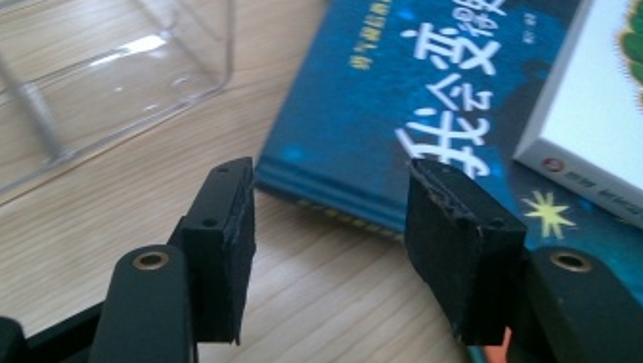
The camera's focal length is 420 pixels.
How far is pixel [494, 77] from where the picture was taken in inches?
7.0 inches
Is distance camera to pixel [370, 20] smaller than 20 inches?
Yes
Estimate how far from the lens pixel [50, 157] is. Report lengths in inches.
6.2 inches
Pixel [469, 360]: less than 2.4 inches from camera?
No
How far into the scene is pixel [67, 104], counting from the camera in inches?
6.7 inches
Depth of pixel [586, 119] from the viewer in inches?
6.0 inches
In this picture, how far from the camera is pixel [550, 310] in inches?
2.5 inches
